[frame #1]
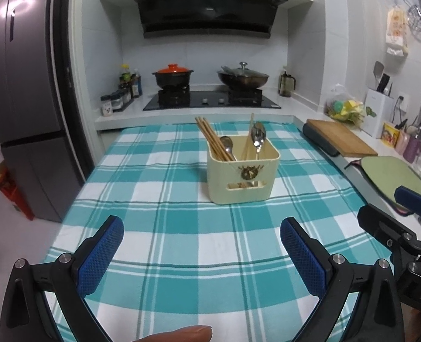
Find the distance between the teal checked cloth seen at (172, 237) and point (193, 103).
78.4 cm
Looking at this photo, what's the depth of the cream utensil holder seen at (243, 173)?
40.2 cm
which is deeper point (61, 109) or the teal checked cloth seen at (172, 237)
point (61, 109)
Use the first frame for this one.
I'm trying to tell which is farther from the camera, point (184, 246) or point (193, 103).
point (193, 103)
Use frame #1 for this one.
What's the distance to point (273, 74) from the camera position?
127.1 cm
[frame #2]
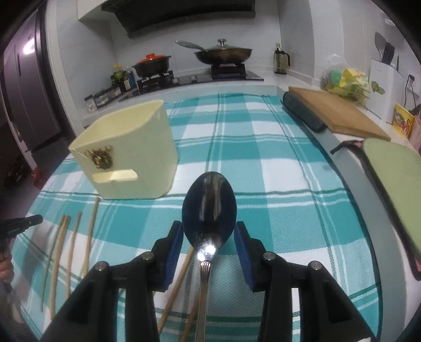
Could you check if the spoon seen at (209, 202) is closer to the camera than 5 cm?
no
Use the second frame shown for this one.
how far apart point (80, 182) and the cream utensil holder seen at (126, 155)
26.3 cm
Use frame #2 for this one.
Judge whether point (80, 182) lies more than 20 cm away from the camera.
yes
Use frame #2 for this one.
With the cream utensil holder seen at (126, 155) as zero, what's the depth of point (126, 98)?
52.8 cm
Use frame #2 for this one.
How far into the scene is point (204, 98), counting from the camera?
59.9 cm
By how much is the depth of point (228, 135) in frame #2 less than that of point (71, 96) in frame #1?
27.1 cm
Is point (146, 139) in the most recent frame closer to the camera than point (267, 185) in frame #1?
yes
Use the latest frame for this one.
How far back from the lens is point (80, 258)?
18.0 cm
